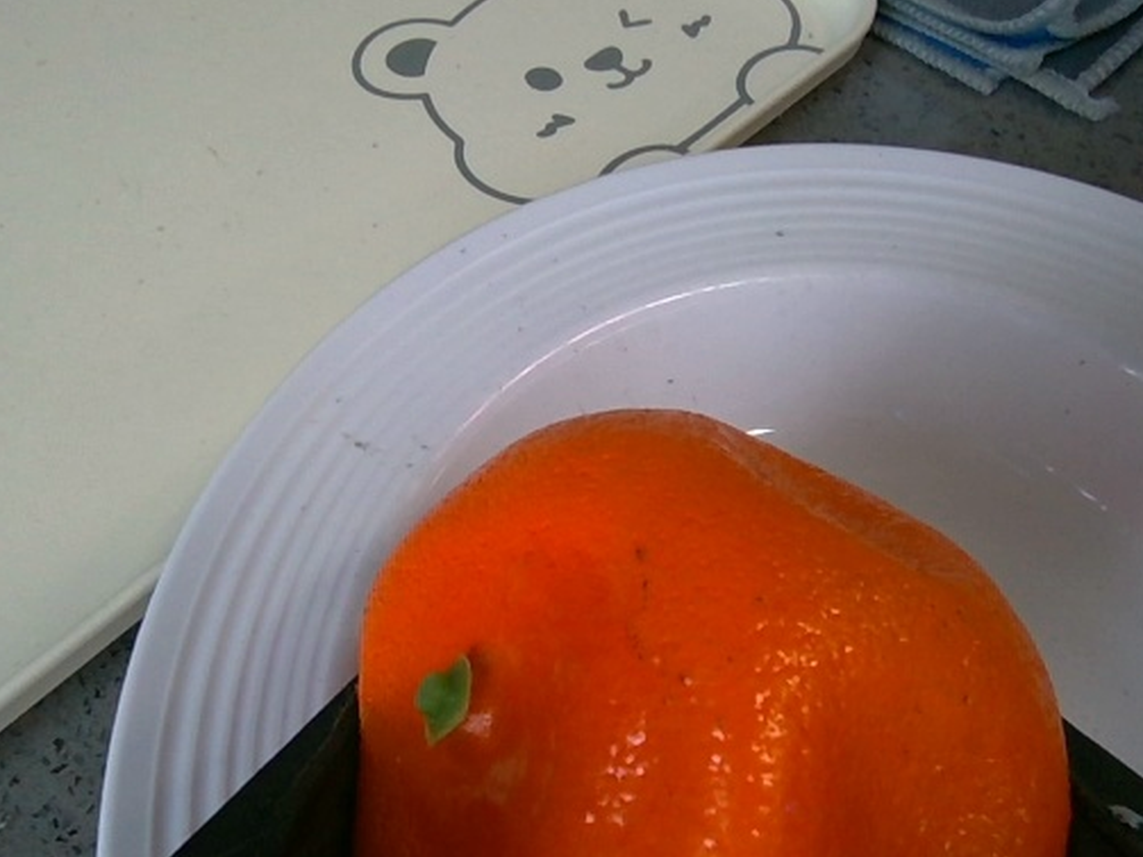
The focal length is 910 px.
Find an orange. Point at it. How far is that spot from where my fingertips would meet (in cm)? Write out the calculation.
Where the fingertips would meet: pixel (668, 700), depth ≈ 10.2 cm
Orange: pixel (744, 792), depth ≈ 6.6 cm
Forward = object depth - fingertip depth = 6.6 - 10.2 = -3.6 cm
Right of the fingertips ≈ 0.2 cm
Down from the fingertips ≈ -0.1 cm
Straight-line distance = sqrt(forward^2 + right^2 + down^2) = sqrt((-3.6)^2 + 0.2^2 + (-0.1)^2) = 3.6 cm
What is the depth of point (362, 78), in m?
0.246
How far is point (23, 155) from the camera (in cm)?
23.5
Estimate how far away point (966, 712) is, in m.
0.073
